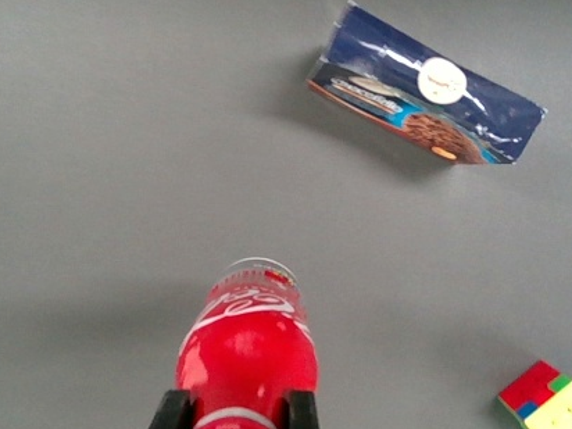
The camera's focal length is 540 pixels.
Estimate depth: the bottle at (242, 356).
A. 37 millimeters
B. 78 millimeters
C. 353 millimeters
D. 166 millimeters
=> D
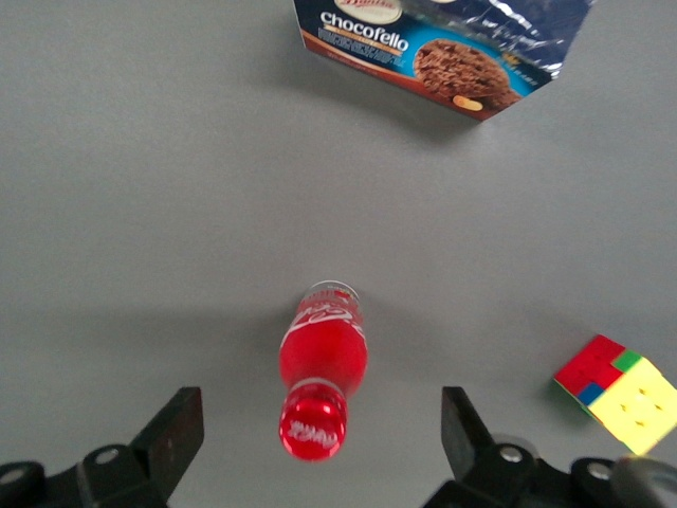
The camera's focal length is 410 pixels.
Estimate depth: the coloured cube at (619, 394).
A. 814 millimeters
B. 494 millimeters
C. 300 millimeters
=> C
